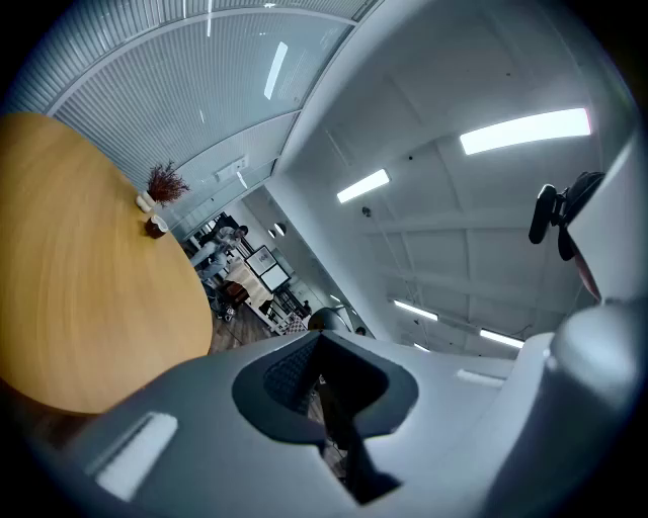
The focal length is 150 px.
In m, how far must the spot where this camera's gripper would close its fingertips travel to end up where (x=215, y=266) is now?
2.492

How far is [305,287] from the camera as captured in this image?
6.323m

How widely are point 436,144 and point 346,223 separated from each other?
2.858 m

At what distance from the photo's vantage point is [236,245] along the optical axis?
2415mm

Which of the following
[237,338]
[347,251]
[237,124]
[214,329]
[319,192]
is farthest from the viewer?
[347,251]

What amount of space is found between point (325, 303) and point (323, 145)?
569.3cm

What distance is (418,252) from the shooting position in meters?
3.134

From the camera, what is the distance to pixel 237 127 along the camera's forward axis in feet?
3.320

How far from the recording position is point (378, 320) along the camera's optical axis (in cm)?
499.8

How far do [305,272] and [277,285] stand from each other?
4.040 meters

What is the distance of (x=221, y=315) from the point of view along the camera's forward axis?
1.834 meters

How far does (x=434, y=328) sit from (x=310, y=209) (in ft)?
17.372

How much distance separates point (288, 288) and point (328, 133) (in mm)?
5276

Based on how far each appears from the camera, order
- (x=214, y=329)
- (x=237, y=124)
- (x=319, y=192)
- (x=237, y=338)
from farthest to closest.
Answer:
(x=319, y=192)
(x=237, y=338)
(x=214, y=329)
(x=237, y=124)

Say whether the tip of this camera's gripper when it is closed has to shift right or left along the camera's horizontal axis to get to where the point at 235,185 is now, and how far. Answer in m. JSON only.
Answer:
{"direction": "left", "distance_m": 1.388}

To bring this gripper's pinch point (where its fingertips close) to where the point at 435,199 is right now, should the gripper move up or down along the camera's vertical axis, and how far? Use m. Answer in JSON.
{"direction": "up", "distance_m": 0.996}

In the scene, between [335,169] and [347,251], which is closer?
[335,169]

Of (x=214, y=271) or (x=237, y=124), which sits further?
(x=214, y=271)

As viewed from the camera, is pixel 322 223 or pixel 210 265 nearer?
pixel 210 265

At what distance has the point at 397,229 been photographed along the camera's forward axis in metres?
3.221

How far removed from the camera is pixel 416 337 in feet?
16.633

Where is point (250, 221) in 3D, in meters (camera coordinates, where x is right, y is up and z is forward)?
(-2.915, 1.446, 6.034)

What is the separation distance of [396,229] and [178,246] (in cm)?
363.9

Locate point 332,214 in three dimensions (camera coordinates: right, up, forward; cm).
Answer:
(33.2, 108.1, 399.5)

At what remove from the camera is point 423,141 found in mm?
1565

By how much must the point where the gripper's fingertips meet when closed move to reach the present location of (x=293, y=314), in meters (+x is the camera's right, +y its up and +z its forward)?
(-0.642, -1.331, 3.328)

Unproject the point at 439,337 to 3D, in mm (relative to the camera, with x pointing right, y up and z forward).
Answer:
(4029, -2769, 4020)
